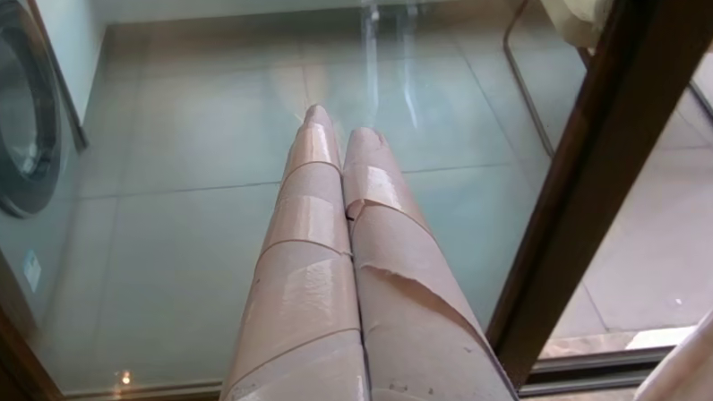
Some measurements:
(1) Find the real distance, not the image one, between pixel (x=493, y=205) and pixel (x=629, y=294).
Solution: About 83.6 cm.
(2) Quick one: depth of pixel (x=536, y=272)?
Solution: The depth is 91.2 cm.
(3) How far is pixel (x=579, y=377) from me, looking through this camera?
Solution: About 126.6 cm.
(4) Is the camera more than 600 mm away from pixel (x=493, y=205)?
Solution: Yes
